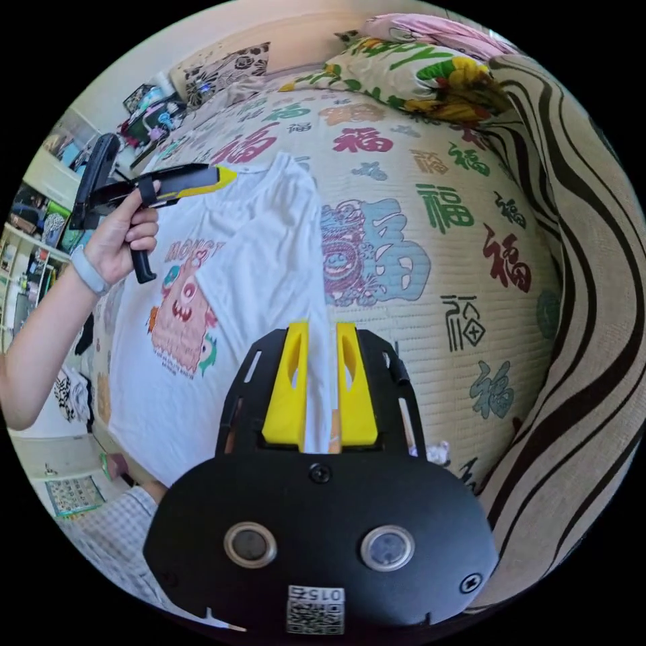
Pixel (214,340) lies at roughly 26 cm from the camera.
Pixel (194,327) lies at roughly 27 cm from the camera.
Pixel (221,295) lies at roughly 27 cm from the camera.
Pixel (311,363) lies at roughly 23 cm from the camera.
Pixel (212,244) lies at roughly 29 cm from the camera.
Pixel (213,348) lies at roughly 26 cm from the camera.
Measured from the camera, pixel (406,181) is 26 cm away.
